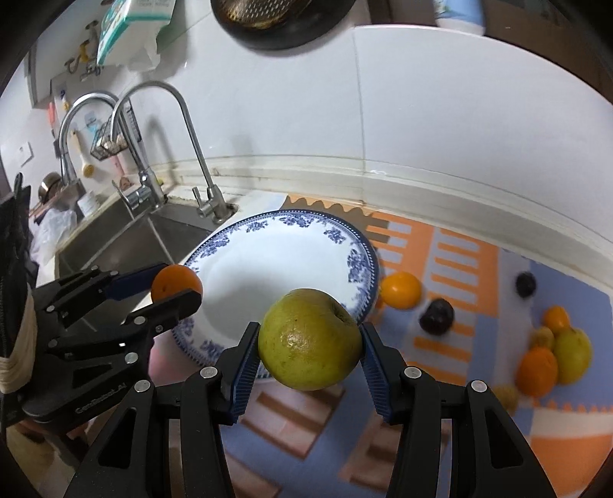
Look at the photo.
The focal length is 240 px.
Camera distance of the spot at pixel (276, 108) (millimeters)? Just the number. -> 292
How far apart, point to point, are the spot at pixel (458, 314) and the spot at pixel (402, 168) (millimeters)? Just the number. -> 191
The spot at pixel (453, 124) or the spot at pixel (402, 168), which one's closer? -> spot at pixel (453, 124)
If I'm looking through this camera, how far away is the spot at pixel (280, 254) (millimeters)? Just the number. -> 259
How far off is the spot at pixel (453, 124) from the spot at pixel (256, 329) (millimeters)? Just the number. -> 278
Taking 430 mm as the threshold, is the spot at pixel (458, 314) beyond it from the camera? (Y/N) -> N
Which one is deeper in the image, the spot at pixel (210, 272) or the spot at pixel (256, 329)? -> spot at pixel (210, 272)
